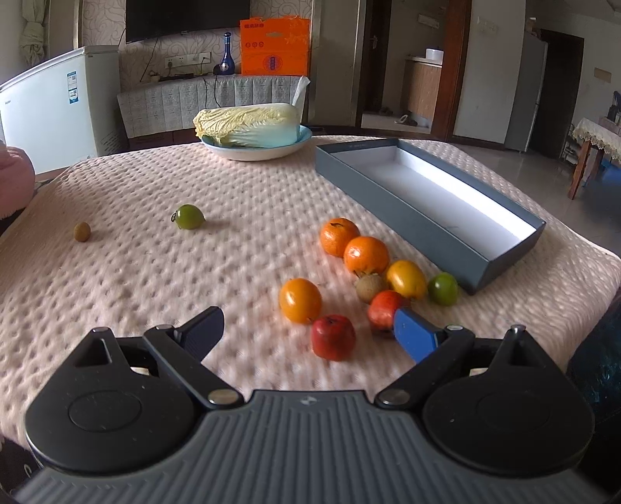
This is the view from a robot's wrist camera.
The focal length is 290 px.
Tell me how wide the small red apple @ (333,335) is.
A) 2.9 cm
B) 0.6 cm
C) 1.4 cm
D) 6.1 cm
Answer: A
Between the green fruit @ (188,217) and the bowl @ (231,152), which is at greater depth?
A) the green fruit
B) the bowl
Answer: B
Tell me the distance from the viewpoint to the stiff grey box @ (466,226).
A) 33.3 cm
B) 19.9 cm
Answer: A
